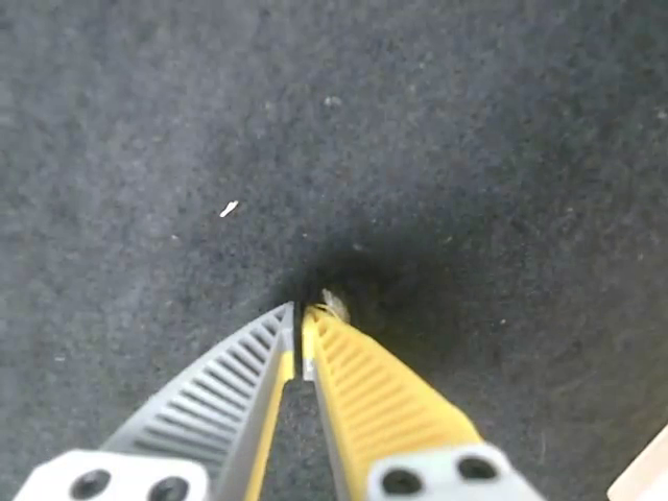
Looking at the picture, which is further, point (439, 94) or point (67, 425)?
point (67, 425)

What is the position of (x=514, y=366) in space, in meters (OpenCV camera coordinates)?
(0.050, 0.032, 0.124)

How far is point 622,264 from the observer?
112 mm

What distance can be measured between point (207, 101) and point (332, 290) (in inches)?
1.99

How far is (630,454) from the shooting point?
0.458ft

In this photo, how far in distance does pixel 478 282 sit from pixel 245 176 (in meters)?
0.06

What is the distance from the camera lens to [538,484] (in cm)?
14.4

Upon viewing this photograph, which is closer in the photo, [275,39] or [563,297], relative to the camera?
[275,39]

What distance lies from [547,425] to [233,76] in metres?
0.12

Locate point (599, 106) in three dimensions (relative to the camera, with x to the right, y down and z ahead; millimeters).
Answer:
(56, -28, 96)

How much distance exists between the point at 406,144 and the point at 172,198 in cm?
5.1

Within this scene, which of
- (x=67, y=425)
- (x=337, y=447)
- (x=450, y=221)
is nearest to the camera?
(x=337, y=447)

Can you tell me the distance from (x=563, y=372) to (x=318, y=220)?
0.254 feet

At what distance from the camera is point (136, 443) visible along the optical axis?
0.261ft

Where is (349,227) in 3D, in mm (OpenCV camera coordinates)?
(6, -4, 106)

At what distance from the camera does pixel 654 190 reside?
104 mm

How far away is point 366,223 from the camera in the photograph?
0.11m

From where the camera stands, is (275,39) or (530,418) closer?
(275,39)

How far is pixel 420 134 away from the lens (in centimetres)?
9.8

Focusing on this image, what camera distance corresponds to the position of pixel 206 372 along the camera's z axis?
0.313ft

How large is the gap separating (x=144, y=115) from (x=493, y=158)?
2.84 inches

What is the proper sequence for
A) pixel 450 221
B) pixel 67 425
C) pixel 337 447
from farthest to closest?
pixel 67 425
pixel 450 221
pixel 337 447

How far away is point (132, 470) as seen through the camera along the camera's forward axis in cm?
7.0
